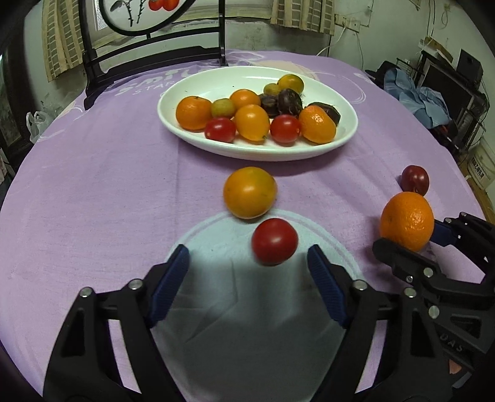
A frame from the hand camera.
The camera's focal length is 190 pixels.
Prompt: In the actual world, the white plate at column 213, row 84 is how far from the yellow-orange tomato at column 250, row 190, in cm?
Response: Looks like 24.3 centimetres.

Prompt: Estimate the yellow-orange tomato at column 250, row 190's real width, not how big it looks in the image. (in cm)
Response: Around 3.8 centimetres, I'd say.

